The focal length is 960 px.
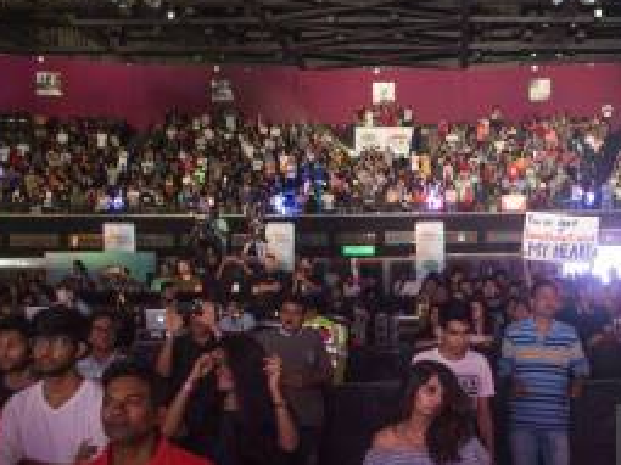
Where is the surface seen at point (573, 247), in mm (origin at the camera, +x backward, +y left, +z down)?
(-11348, -3193, 164)

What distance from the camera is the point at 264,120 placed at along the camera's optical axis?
31.9m

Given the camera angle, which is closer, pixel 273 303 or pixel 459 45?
pixel 273 303

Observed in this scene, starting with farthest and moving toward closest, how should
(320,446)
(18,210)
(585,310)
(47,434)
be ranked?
(18,210), (585,310), (320,446), (47,434)

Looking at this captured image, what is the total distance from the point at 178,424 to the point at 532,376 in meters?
3.01

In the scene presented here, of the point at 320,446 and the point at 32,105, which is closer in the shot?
the point at 320,446

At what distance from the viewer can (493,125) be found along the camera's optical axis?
1189 inches

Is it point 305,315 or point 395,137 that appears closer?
point 305,315

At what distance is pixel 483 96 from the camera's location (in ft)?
102

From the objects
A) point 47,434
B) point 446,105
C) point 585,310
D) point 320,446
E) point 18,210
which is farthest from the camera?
point 446,105

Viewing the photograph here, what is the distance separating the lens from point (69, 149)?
29442mm

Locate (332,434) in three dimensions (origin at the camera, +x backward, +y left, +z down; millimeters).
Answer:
(-7474, -172, 1583)

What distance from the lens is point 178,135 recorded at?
3023 cm

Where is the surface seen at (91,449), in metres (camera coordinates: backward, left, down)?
(-4.42, 0.96, 0.97)

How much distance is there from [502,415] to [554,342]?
2.76 feet

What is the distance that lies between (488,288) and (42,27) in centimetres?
2322

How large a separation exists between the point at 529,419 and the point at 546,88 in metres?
25.4

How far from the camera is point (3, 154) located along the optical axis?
1106 inches

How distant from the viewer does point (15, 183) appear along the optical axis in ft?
89.3

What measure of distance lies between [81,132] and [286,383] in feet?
81.3

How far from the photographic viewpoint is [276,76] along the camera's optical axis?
32235 mm

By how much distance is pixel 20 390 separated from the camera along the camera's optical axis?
511cm

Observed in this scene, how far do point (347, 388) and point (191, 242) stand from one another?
17.2 m
